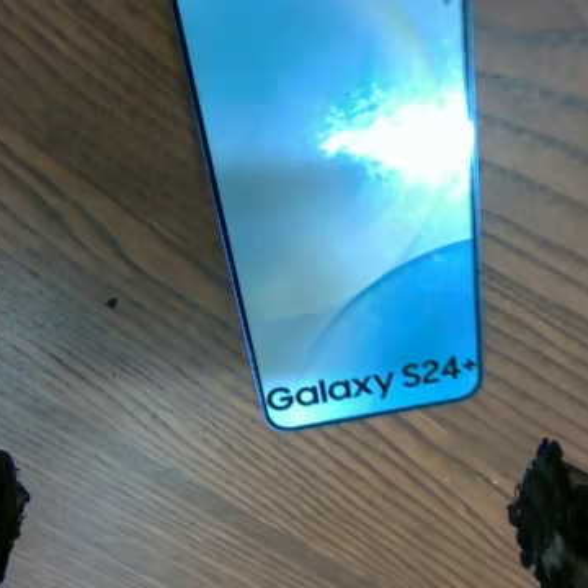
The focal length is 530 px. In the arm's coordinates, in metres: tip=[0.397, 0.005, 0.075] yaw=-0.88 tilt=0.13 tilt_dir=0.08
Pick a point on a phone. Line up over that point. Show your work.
Phone: pixel (334, 79)
Where the gripper would land: (258, 319)
Gap right in the image: about 0.020 m
Gap up in the image: about 0.070 m
Image right, in the arm's axes = (cos(yaw), sin(yaw)) = (cos(-0.88), sin(-0.88)) = (0.637, -0.771)
Image up, in the arm's axes = (-sin(yaw), cos(yaw)) = (0.771, 0.637)
Move = gap right * image right + gap up * image up = 0.020 * (0.637, -0.771) + 0.070 * (0.771, 0.637) = (0.067, 0.029) m
New position = tip + move = (0.397, 0.005) + (0.067, 0.029) = (0.464, 0.034) m
Distance to move = sqrt(0.067^2 + 0.029^2) = 0.073 m
Lined up already (within 0.02 m)? 0.073 >= 0.02, so no
